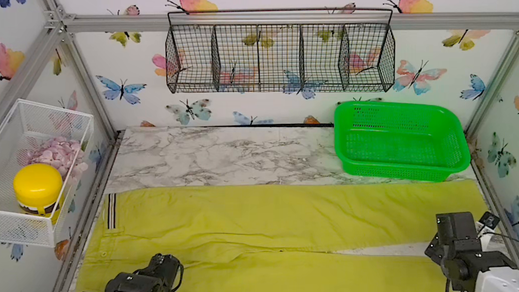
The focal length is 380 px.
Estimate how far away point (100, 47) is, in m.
1.032
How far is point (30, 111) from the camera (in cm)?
76.9
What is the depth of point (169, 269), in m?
0.716
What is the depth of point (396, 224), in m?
1.016
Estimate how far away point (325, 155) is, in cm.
117.5
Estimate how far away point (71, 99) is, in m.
1.051
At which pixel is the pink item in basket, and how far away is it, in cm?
(67, 155), 70.1 cm
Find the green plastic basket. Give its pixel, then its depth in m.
(402, 141), 1.215 m
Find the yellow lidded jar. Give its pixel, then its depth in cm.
(37, 187), 64.2 cm
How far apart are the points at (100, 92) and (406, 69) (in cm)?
91.9
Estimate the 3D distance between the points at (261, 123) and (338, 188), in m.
0.359
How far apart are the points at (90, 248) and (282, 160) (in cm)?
58.7
